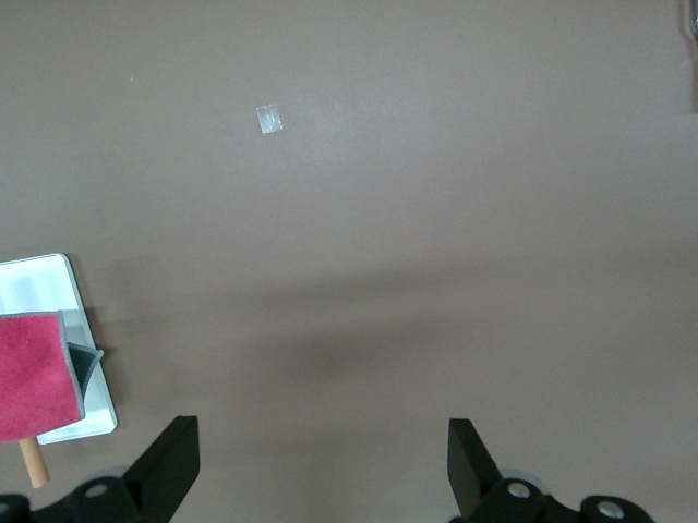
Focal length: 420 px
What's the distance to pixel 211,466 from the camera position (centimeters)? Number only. 56.5
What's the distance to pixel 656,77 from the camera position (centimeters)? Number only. 48.2
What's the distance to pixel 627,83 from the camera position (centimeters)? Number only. 48.3
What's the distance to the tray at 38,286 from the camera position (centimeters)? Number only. 51.7
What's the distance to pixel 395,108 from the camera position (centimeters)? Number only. 48.5
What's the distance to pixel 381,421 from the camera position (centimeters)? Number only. 55.5
